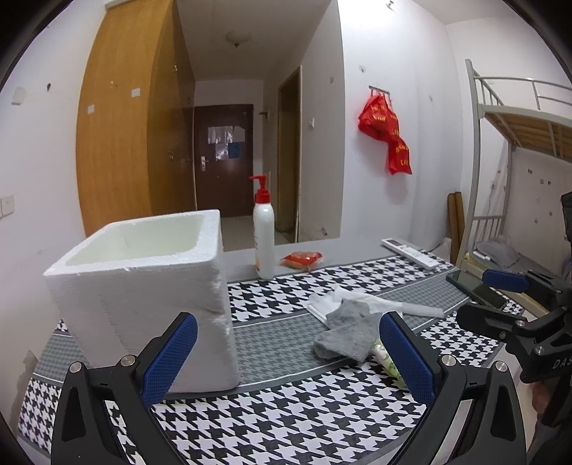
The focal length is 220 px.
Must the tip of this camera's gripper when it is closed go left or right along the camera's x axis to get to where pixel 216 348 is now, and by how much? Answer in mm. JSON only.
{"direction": "left", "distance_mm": 63}

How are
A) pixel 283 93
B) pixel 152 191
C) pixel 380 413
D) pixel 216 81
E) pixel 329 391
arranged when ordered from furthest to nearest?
pixel 216 81
pixel 283 93
pixel 152 191
pixel 329 391
pixel 380 413

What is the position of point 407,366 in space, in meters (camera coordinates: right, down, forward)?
(0.051, 0.050, 0.074)

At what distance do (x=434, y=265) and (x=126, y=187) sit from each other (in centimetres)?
156.4

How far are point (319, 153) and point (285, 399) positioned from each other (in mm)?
1772

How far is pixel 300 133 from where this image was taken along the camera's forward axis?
1961mm

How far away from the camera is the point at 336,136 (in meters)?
1.379

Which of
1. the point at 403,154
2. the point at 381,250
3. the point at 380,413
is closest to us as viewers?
the point at 380,413

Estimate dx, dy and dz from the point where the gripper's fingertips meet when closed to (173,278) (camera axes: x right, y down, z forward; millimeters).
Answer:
(-80, -14, 8)

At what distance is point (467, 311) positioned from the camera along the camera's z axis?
0.100 meters

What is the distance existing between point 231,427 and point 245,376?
0.232ft

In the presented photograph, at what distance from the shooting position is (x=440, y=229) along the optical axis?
1.906 meters

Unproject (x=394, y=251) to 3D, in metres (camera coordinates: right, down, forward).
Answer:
(0.294, 0.009, 0.561)

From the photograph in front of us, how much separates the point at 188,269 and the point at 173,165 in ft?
7.091

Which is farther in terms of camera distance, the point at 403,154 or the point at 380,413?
the point at 403,154

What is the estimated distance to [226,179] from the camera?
3.577 meters

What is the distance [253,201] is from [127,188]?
2.853m

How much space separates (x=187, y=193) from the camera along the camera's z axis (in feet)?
8.839

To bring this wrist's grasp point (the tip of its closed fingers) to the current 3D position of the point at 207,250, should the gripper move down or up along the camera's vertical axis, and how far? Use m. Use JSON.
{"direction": "up", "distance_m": 0.033}

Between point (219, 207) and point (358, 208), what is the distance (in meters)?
2.826

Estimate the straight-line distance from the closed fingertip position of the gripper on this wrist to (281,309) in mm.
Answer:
225

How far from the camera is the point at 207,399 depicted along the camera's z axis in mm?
186

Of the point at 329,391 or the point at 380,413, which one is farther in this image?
the point at 329,391

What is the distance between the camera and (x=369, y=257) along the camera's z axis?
0.528 m

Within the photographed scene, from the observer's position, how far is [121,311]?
0.134 m

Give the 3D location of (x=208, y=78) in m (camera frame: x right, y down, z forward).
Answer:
(-1.342, -2.883, 2.719)

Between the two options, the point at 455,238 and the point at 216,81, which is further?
the point at 216,81
